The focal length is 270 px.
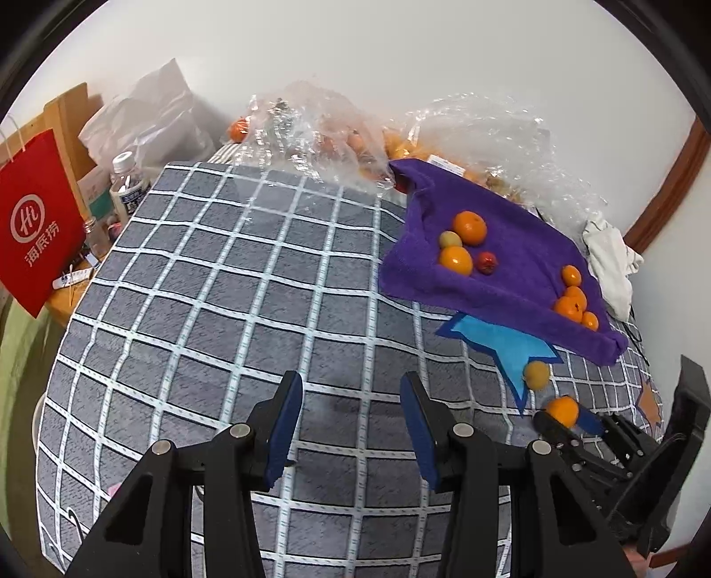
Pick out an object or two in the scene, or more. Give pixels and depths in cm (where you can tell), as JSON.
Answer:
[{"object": "checked cloth", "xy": [222, 289], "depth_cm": 19.1}, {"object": "red paper bag", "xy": [36, 222]}, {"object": "bottle", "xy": [127, 182]}]

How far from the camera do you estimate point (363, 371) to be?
182mm

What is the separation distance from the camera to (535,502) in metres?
0.044

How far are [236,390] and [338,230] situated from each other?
0.171m

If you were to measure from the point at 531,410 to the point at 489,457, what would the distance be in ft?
0.636

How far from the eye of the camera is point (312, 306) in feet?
0.666

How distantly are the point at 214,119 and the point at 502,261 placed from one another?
0.561 meters

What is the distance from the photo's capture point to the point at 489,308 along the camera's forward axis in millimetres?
226

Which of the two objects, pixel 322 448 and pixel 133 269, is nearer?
pixel 322 448

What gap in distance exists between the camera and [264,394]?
0.159m

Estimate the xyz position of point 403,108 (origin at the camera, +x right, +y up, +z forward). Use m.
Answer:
(0.089, 0.343, 0.372)

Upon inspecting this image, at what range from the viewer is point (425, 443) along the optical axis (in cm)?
7.6

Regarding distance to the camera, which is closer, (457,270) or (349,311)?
(349,311)

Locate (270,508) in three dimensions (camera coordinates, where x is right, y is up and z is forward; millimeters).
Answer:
(-46, -114, 121)

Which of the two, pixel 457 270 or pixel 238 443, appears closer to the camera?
pixel 238 443

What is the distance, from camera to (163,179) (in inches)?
8.97

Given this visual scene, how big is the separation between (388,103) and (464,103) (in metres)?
0.130

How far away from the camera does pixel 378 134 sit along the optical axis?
31.5 cm
